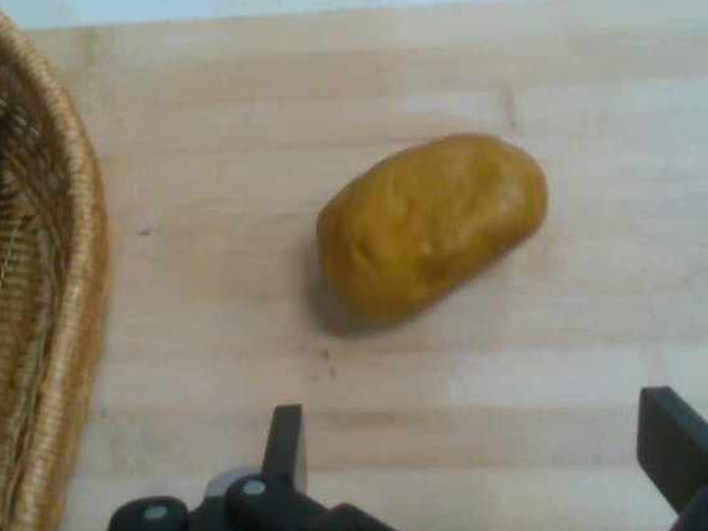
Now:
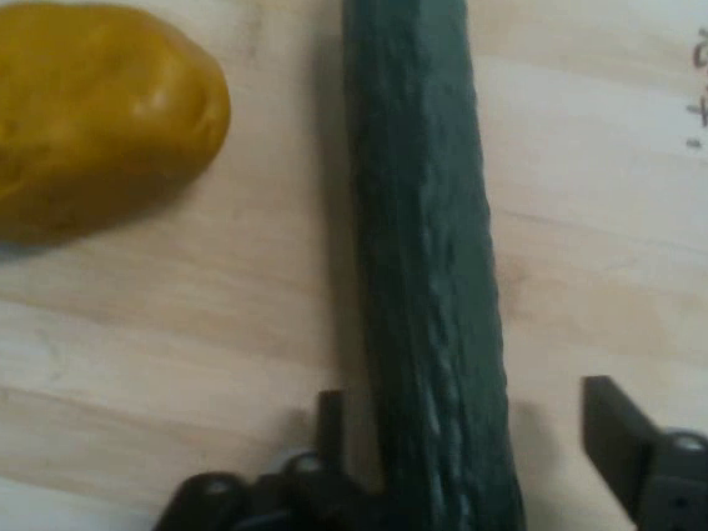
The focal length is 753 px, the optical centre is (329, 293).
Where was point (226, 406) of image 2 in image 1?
[587, 390]
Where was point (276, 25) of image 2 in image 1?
[524, 98]
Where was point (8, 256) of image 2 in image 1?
[401, 321]
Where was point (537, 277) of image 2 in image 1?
out of view
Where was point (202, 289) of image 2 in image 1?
[540, 311]
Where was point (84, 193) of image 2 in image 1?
[474, 270]
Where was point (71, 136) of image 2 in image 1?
[472, 239]
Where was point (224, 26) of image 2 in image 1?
[486, 111]
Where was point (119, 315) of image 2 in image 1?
[490, 343]
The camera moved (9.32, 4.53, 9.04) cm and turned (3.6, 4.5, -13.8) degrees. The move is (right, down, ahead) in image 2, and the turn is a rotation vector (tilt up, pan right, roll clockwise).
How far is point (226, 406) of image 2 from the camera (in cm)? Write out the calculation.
In image 1: (587, 390)
Lens distortion: small
Without the rotation = (587, 390) rotated by (-3.6, -4.5, 13.8) degrees = (490, 487)
Shift in x = 490 - 226 = 264 px
Pixels from centre = 490 - 329 = 161 px
Depth = (focal length × move right - pixels from centre × move ahead) / shift = (753 × 9.32 - 161 × 9.04) / 264 = (7017.96 - 1455.44) / 264 = 5562.52 / 264 = 21.1 cm
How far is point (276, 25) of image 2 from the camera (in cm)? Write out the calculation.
In image 1: (524, 98)
Lens distortion: small
Without the rotation = (524, 98) rotated by (-3.6, -4.5, 13.8) degrees = (494, 194)
Shift in x = 494 - 276 = 218 px
Pixels from centre = 494 - 329 = 165 px
Depth = (focal length × move right - pixels from centre × move ahead) / shift = (753 × 9.32 - 165 × 9.04) / 218 = (7017.96 - 1491.6) / 218 = 5526.36 / 218 = 25.4 cm
